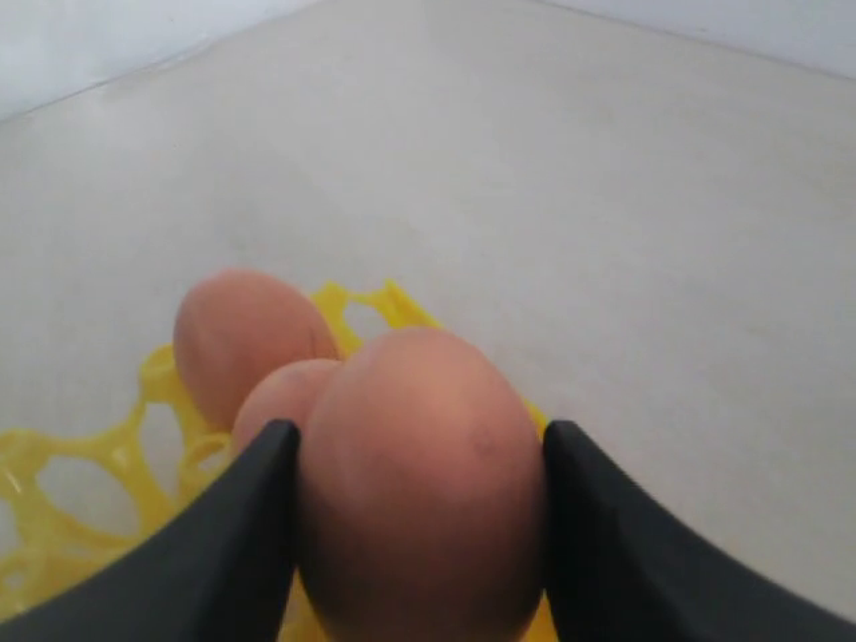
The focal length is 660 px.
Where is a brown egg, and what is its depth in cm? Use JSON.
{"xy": [423, 487], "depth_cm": 8.8}
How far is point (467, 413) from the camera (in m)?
0.095
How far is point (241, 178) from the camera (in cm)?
40.4
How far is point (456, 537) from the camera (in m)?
0.088
